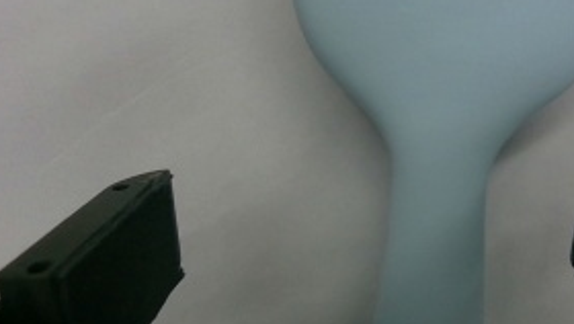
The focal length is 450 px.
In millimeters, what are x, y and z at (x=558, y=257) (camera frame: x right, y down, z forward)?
(72, 25, 110)

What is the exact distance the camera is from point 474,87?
0.08 metres

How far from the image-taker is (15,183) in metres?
0.14

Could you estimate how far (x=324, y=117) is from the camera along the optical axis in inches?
4.96

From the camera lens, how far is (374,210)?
12.1cm

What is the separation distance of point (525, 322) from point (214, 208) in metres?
0.09

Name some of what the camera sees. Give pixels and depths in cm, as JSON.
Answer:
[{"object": "blue hairbrush", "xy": [439, 115], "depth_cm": 8.1}]

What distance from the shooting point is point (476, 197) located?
0.09 m

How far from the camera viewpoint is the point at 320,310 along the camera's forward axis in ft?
0.40

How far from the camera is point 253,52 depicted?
0.433 feet

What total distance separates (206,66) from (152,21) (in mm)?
22

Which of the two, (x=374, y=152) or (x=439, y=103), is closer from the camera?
(x=439, y=103)

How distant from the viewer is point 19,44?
14.6 cm

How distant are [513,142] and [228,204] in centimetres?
8.1

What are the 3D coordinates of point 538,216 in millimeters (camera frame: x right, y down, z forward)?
(67, 15, 112)

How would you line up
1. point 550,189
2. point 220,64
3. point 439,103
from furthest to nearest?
point 220,64 > point 550,189 > point 439,103

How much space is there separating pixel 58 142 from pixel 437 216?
0.11 metres

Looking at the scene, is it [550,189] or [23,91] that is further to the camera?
[23,91]
